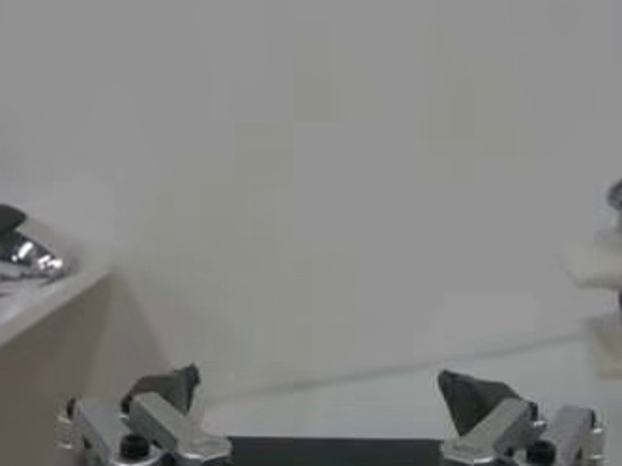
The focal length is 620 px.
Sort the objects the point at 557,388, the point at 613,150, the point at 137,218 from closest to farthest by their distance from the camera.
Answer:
the point at 557,388 < the point at 613,150 < the point at 137,218

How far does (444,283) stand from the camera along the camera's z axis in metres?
0.719

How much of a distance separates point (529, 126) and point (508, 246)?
0.442ft

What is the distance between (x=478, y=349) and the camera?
729mm

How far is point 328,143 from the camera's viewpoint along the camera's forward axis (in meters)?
0.701

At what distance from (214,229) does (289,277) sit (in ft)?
0.350

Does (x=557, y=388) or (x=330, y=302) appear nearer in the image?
(x=557, y=388)

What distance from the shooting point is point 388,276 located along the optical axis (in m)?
0.725

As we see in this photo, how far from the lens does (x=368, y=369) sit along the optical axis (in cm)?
74.9

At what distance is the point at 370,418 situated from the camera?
64.9 cm

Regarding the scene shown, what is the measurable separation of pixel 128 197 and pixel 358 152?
0.920 ft

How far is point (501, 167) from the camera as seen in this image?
0.687 meters

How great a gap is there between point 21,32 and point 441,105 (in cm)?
49.2

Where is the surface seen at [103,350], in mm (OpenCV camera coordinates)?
(-265, 151, 781)

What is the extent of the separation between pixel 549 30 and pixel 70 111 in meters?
0.547

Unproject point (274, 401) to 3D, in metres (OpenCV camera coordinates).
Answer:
(-0.044, 0.201, 0.738)

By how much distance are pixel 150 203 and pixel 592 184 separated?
1.656ft

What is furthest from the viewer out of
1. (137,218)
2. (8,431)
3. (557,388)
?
(8,431)

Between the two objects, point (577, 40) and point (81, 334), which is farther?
point (81, 334)

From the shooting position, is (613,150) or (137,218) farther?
(137,218)

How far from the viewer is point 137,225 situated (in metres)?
0.743

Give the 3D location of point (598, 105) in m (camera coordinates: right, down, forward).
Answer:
(0.308, -0.136, 0.664)

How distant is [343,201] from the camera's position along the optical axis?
713 mm
